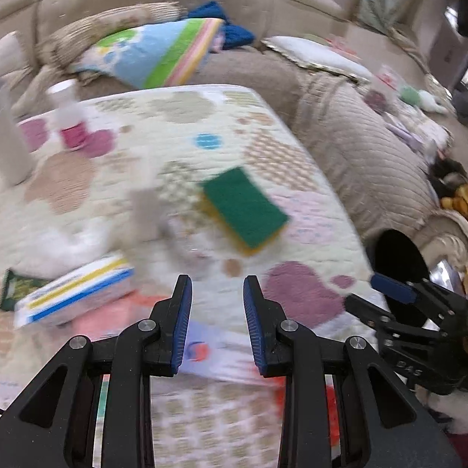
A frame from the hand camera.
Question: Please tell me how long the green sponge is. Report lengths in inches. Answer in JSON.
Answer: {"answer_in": 3.9}

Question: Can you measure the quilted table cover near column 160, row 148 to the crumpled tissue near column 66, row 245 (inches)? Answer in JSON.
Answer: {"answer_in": 7.8}

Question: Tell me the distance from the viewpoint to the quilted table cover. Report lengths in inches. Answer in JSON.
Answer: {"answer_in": 12.6}

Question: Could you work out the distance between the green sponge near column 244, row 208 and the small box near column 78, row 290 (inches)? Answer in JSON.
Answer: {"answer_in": 7.5}

